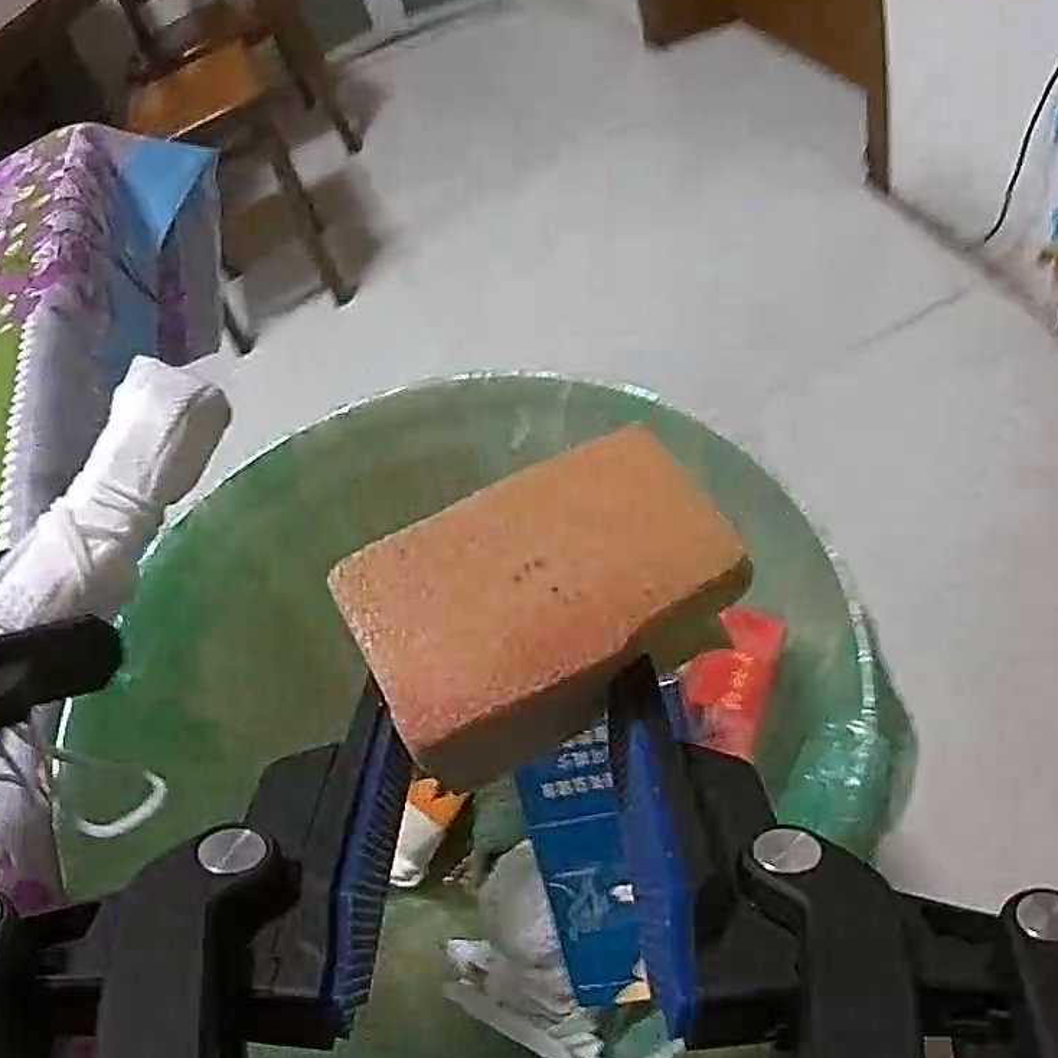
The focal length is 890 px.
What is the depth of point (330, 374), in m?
1.502
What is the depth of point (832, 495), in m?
1.096
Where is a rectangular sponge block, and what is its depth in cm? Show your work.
Position in the image: (499, 616)
Endpoints: (380, 687), (724, 517)
Apparent size = √((724 − 380)² + (687 − 517)²) = 384 px
Actual size ≈ 4.7 cm
Depth = focal length × actual size ÷ apparent size = 890 × 4.7 ÷ 384 = 10.9 cm
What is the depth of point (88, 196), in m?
0.556
